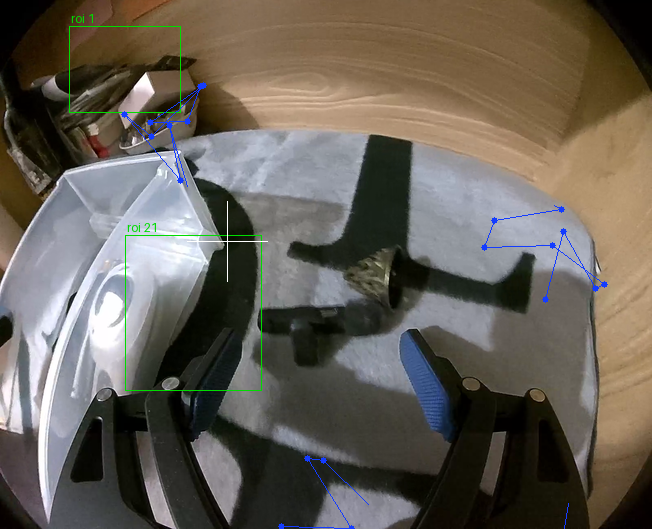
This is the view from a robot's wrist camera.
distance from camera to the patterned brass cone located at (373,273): 12 cm
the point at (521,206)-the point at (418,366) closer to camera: The point at (418,366)
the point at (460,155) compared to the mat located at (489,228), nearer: The mat located at (489,228)
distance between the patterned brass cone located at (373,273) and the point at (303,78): 22 cm
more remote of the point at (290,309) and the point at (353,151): The point at (353,151)
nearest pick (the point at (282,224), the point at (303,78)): The point at (282,224)
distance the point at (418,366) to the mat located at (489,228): 13 cm
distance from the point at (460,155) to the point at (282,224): 18 cm
